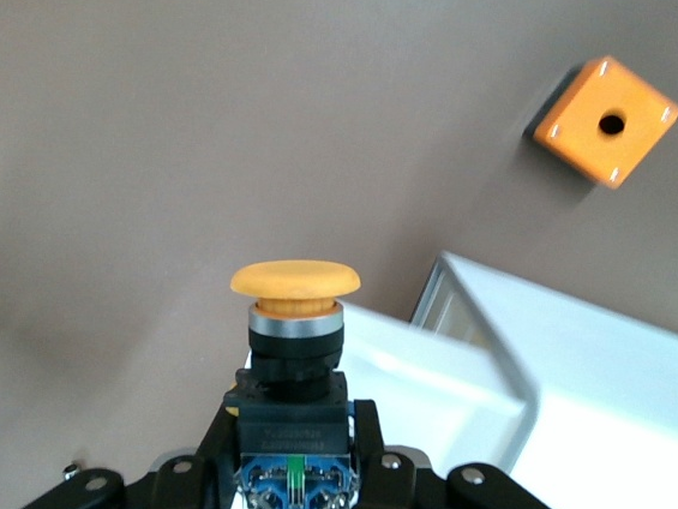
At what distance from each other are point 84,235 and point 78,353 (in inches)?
5.75

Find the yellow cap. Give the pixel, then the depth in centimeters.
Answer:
(295, 280), 13.4 centimeters

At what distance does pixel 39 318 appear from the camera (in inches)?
20.74

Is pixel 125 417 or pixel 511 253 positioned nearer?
pixel 511 253

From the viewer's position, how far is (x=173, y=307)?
20.24 inches

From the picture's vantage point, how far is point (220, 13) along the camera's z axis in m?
0.430

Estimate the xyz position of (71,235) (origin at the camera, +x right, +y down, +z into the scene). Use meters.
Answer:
(-0.292, -0.020, 0.497)

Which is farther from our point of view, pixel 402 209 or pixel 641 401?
pixel 402 209

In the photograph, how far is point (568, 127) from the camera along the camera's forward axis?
38.1cm

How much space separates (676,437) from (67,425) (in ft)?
2.029

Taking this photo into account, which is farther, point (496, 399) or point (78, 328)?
point (78, 328)

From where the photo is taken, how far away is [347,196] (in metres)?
0.470

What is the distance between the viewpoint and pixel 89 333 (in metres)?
0.528

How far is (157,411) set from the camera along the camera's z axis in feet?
1.812

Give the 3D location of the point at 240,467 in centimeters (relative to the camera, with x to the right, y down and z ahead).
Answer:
(-3.0, 6.4, 13.8)

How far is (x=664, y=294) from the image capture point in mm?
478

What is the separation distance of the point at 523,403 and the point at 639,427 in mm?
49

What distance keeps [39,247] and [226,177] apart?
231mm
